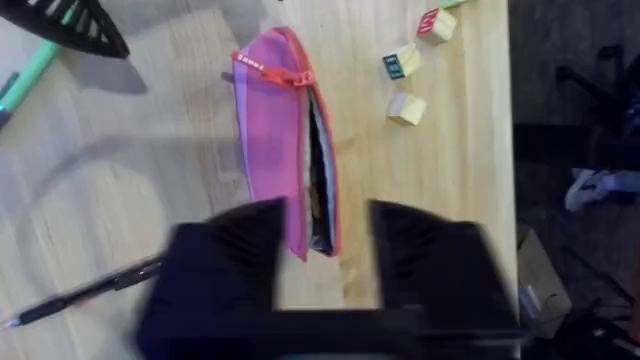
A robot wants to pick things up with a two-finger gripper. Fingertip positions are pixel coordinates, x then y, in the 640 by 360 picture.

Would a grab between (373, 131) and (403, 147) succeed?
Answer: No

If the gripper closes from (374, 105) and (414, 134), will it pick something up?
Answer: Yes

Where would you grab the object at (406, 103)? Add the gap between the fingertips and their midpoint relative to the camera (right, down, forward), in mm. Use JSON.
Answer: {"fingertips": [[382, 127], [417, 90]], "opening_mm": 68, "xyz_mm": [94, -82, 455]}

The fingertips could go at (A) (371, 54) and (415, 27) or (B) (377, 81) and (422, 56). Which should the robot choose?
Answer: B

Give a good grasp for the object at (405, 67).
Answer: [[391, 84], [405, 42]]

